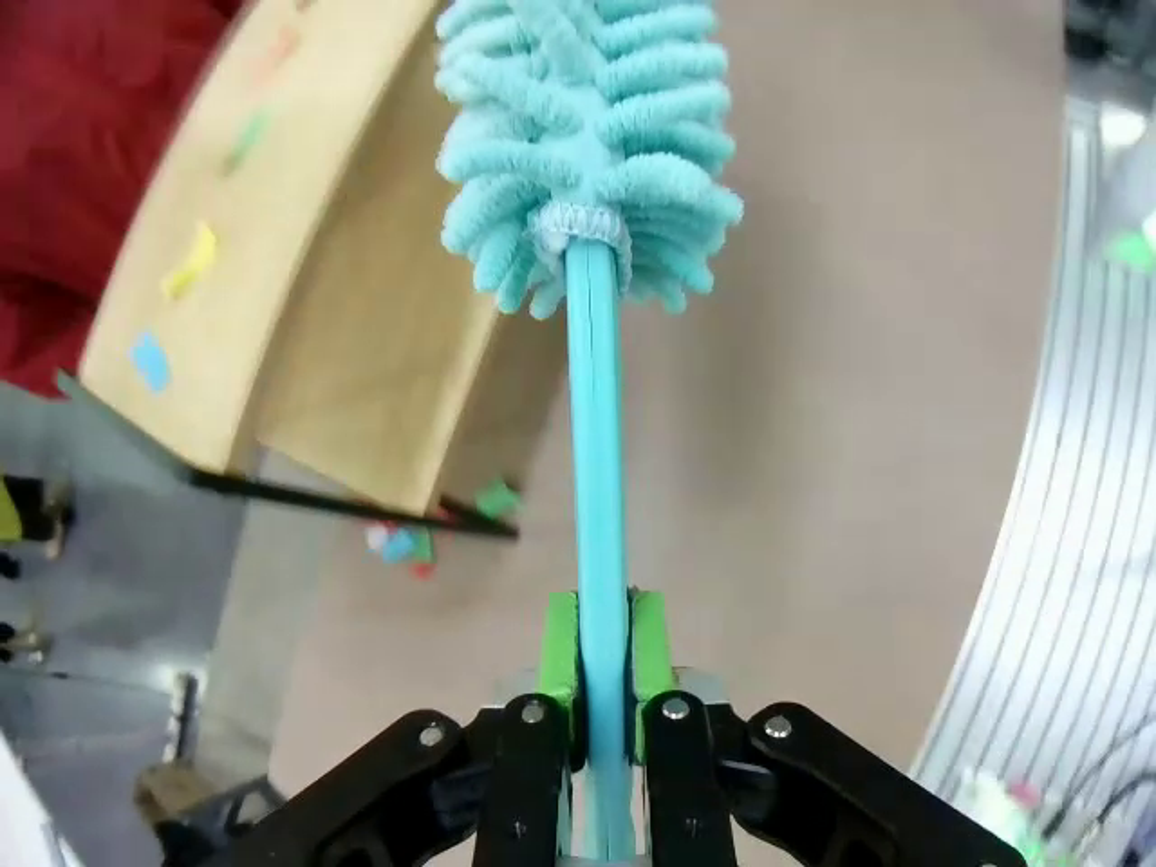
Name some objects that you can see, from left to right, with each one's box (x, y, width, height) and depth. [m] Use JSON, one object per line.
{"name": "wooden shelf", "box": [79, 0, 485, 511], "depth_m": 0.284}
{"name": "blue paper scrap", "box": [130, 332, 42, 60], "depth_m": 0.318}
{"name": "yellow paper scrap", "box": [163, 220, 56, 80], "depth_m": 0.315}
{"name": "green paper scrap", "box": [224, 108, 47, 65], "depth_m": 0.320}
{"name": "blue paper scrap", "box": [381, 529, 36, 35], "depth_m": 0.631}
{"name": "green paper scrap", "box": [412, 527, 23, 37], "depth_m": 0.622}
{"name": "green paper scrap", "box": [475, 480, 47, 40], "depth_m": 0.606}
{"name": "green paper scrap", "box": [632, 591, 45, 173], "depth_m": 0.117}

